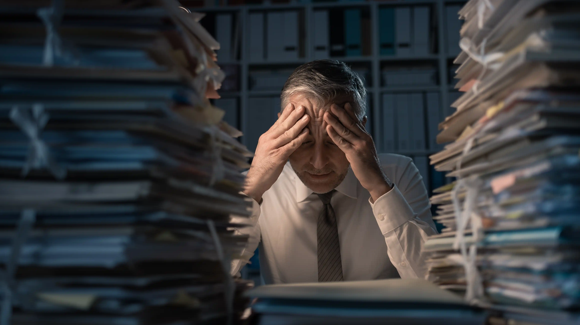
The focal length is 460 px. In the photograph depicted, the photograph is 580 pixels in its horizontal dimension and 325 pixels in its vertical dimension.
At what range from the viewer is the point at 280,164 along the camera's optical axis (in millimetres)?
1511

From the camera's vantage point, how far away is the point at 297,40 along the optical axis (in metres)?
3.17

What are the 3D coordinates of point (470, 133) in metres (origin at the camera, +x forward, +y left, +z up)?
(0.57, -0.23, 0.04)

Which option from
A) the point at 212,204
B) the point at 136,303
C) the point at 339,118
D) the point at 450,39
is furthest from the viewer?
the point at 450,39

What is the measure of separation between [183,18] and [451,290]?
0.49 m

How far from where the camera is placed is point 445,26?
10.2ft

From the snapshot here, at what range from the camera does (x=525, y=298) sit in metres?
0.44

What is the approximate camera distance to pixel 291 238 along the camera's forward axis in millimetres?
1915

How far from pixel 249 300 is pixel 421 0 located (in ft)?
9.56

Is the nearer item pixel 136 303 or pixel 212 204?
pixel 136 303

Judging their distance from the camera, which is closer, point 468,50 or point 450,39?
point 468,50

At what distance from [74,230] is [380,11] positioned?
3065 mm

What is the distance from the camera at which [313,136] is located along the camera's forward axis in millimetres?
1472

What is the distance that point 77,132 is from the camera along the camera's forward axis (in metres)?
0.45

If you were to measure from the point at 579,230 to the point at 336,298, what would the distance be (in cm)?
23

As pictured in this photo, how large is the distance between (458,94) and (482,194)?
270cm

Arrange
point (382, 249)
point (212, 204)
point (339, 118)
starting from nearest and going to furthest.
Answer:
1. point (212, 204)
2. point (339, 118)
3. point (382, 249)

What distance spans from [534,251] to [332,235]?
131 centimetres

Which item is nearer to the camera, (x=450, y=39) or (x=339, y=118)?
(x=339, y=118)

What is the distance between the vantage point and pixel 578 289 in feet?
1.30

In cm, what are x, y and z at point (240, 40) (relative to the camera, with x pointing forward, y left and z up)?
(328, 36, 88)

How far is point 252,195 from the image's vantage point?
1.61m

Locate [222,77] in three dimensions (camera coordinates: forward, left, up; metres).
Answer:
(0.61, 0.09, 0.11)
